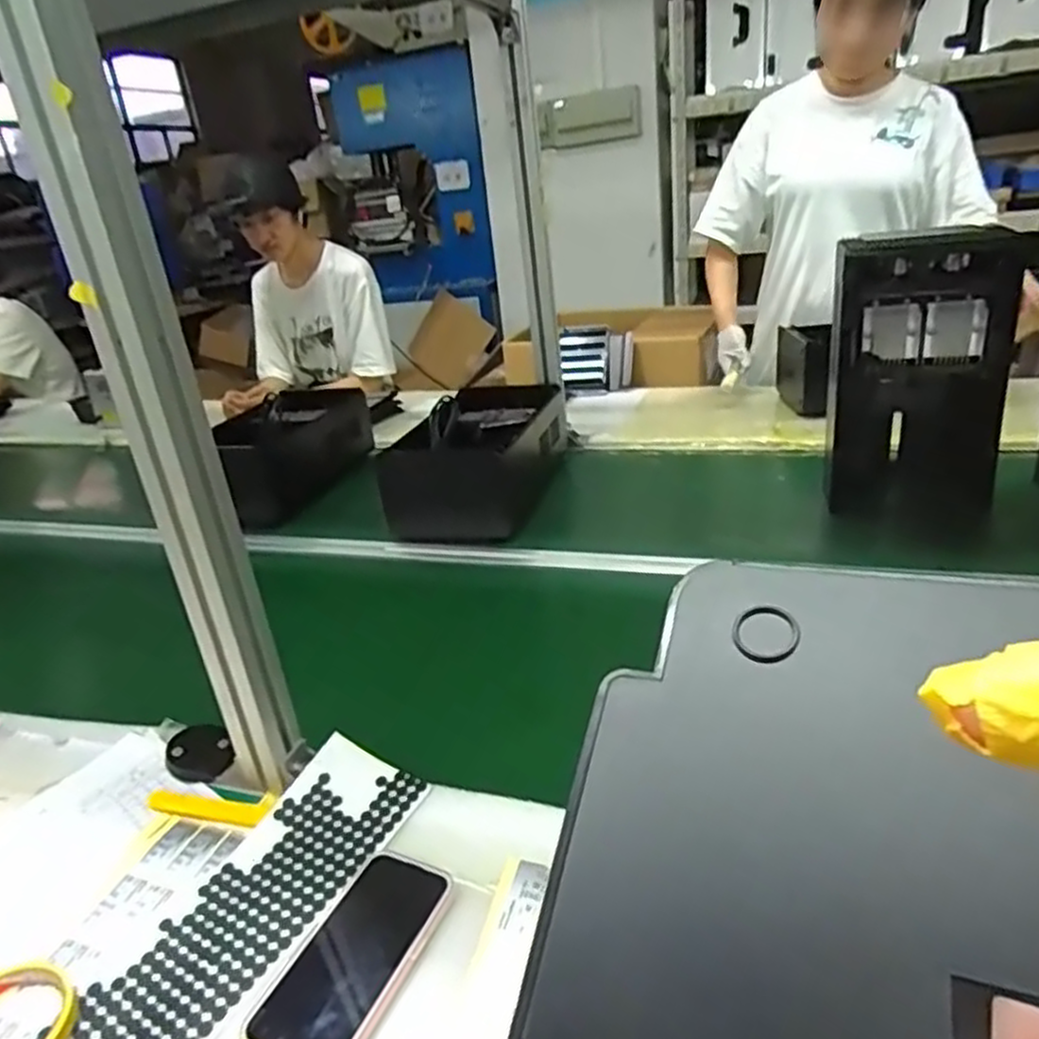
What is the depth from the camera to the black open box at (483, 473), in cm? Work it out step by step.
Edge pixels: (376, 461), (560, 461)
Actual span across the view ≈ 29.5 cm
Apparent span = 560 − 376 = 184 px
Focal length ≈ 750 px
Distance from the camera = focal length × actual span ÷ apparent span = 750 × 29.5 ÷ 184 = 120.2 cm
